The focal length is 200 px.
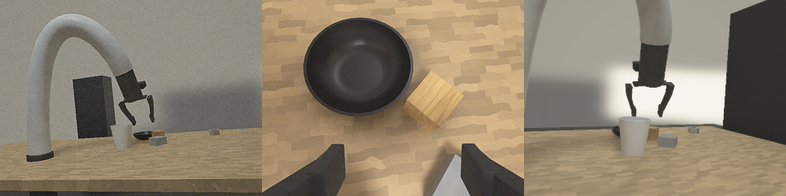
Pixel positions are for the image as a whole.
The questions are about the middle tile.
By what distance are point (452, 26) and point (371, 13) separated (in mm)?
103

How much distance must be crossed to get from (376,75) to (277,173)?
0.133m

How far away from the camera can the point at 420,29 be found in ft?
0.805

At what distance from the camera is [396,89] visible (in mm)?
206

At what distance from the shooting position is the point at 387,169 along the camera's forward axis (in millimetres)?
199

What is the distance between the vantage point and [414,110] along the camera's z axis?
0.189 meters

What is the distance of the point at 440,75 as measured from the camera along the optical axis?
0.753 feet

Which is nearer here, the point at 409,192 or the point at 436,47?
the point at 409,192

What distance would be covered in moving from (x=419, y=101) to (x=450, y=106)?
0.028 metres

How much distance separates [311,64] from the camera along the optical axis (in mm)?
202

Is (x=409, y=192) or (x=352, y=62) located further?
(x=352, y=62)

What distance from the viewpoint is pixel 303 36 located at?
9.23 inches

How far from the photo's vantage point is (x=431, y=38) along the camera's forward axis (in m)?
0.243

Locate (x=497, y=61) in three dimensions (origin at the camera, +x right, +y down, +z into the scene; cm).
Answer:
(12.8, -4.5, 23.9)

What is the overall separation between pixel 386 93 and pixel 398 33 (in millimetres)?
65

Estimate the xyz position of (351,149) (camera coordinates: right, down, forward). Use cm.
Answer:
(-4.1, 5.1, 20.3)
